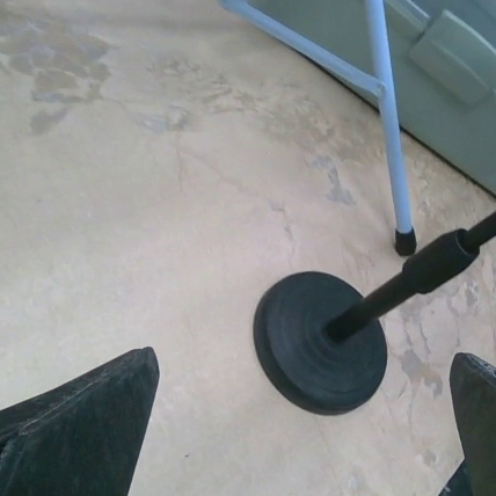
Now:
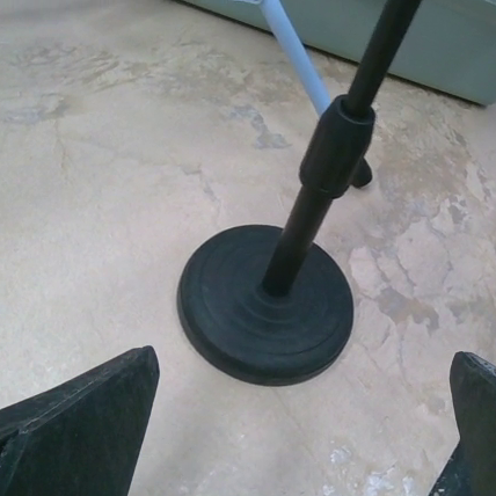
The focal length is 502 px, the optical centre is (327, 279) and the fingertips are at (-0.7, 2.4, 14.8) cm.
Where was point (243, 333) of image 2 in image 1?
[306, 366]
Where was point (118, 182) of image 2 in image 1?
[220, 204]
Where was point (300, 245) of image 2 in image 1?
[371, 313]
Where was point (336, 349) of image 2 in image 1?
[369, 395]
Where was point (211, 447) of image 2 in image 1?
[264, 454]
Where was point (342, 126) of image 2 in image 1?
[456, 253]
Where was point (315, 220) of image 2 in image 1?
[393, 302]
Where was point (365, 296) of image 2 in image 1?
[392, 353]
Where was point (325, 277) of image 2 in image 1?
[372, 334]
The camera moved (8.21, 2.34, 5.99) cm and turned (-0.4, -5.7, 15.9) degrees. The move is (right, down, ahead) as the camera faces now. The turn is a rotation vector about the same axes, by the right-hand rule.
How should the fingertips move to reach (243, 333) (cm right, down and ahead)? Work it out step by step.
In image 1: (306, 366)
Lens distortion: small
With the camera's turn undone = (306, 366) rotated by (0.4, 5.7, -15.9) degrees = (380, 358)
Parallax in x = 380 - 243 = 137 px
Pixels from centre = 380 - 327 = 53 px
Depth = (focal length * move right - pixels from centre * move ahead) / parallax = (502 * 8.21 - 53 * 5.99) / 137 = (4121.42 - 317.47) / 137 = 3803.95 / 137 = 27.8 cm
Right of the camera = (x - centre x) * depth / focal length = (243 - 327) * 27.8 / 502 = -4.7 cm
Down from the camera = (y - centre y) * depth / focal length = (333 - 279) * 27.8 / 502 = 3.0 cm
From the fingertips = (right, down, depth) - fingertips = (-4.7, 3.0, 27.8) - (-0.7, 2.4, 14.8) = (-4.0, 0.6, 13.0) cm
Would the fingertips close on that exact spot? no
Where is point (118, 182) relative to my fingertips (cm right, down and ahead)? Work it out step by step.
In image 1: (220, 204)
Lens distortion: small
With the camera's turn undone = (220, 204) rotated by (0.4, 5.7, -15.9) degrees = (254, 227)
Parallax in x = 254 - 118 = 136 px
Pixels from centre = 254 - 327 = -73 px
Depth = (focal length * move right - pixels from centre * move ahead) / parallax = (502 * 8.21 - (-73) * 5.99) / 136 = (4121.42 - (-437.27)) / 136 = 4558.69 / 136 = 33.5 cm
Right of the camera = (x - centre x) * depth / focal length = (118 - 327) * 33.5 / 502 = -13.9 cm
Down from the camera = (y - centre y) * depth / focal length = (182 - 279) * 33.5 / 502 = -6.5 cm
From the fingertips = (right, down, depth) - fingertips = (-13.9, -6.5, 33.5) - (-0.7, 2.4, 14.8) = (-13.2, -8.9, 18.7) cm
Would the fingertips close on that exact spot? no
